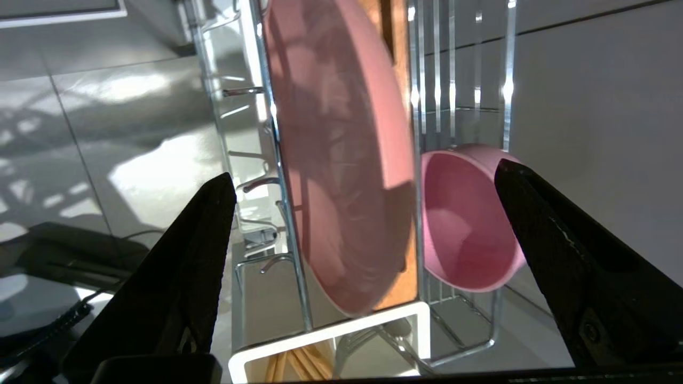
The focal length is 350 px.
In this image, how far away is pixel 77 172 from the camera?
0.741 m

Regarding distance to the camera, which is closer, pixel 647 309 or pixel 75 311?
pixel 647 309

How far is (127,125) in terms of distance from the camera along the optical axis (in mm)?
768

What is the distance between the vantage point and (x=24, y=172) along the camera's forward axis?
0.712 meters

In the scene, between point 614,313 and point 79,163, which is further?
point 79,163

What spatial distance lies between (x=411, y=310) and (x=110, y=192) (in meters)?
0.749

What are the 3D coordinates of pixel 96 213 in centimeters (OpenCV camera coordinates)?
(-53.2, 3.9, 76.0)

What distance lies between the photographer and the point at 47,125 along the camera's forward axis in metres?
0.717

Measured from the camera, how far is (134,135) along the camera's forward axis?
773 mm

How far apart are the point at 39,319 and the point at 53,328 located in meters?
0.024

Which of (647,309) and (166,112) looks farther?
(166,112)

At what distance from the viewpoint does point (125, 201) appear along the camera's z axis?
77.7 cm

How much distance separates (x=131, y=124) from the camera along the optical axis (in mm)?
770

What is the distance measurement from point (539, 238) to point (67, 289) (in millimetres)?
667

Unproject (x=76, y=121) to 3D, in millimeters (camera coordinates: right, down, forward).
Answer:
(-557, -157, 735)

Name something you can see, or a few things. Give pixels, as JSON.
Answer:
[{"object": "plate", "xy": [341, 160]}, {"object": "bowl", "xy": [464, 224]}, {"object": "rack", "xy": [274, 130]}]

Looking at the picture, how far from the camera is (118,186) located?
30.31 inches

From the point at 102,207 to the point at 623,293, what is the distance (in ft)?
2.969
